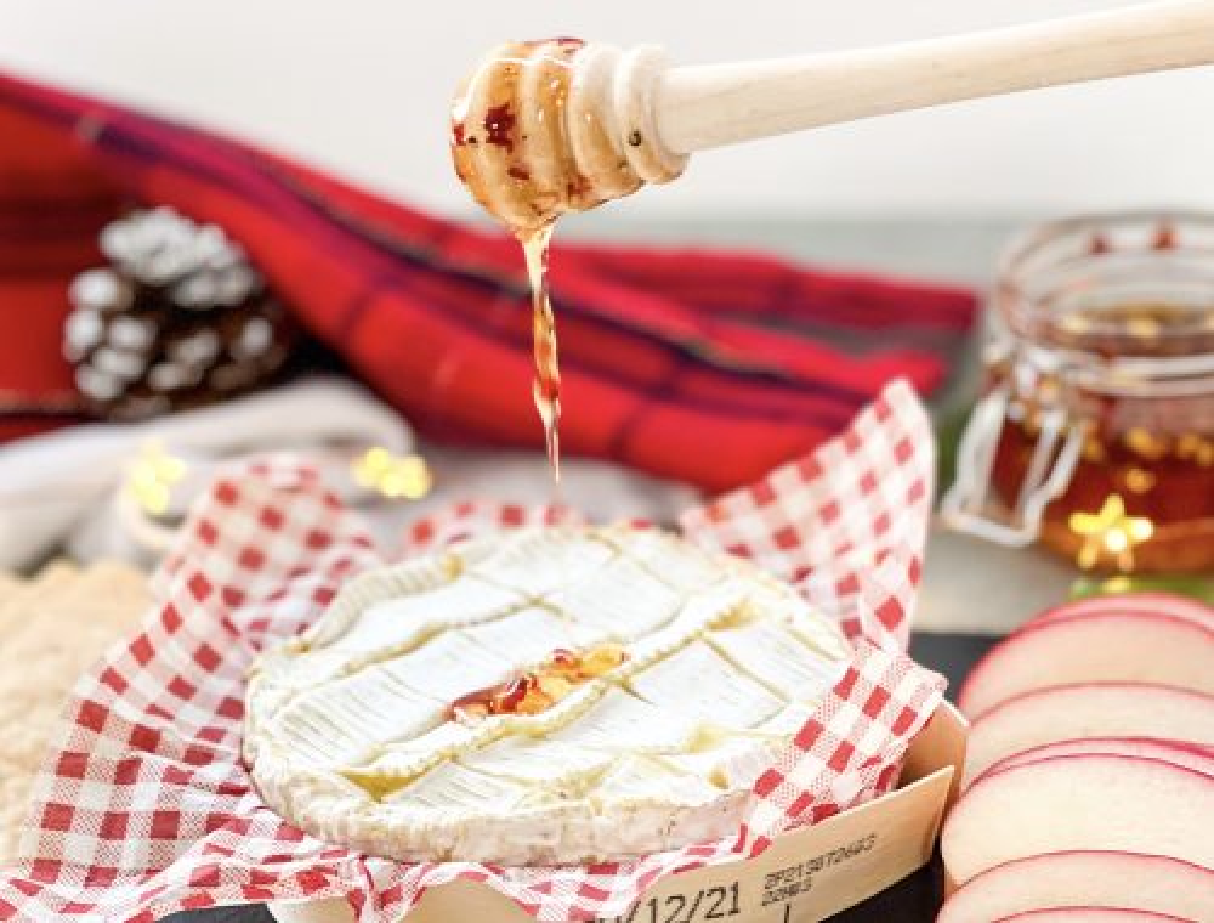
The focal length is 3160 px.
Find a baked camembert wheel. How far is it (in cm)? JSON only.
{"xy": [537, 698], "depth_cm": 57.5}
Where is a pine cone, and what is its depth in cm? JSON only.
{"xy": [171, 319], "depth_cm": 72.1}
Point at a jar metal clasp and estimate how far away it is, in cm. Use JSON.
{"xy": [1033, 487], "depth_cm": 69.0}
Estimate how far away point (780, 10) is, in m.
0.888
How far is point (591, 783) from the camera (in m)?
0.549
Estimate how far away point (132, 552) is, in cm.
70.5
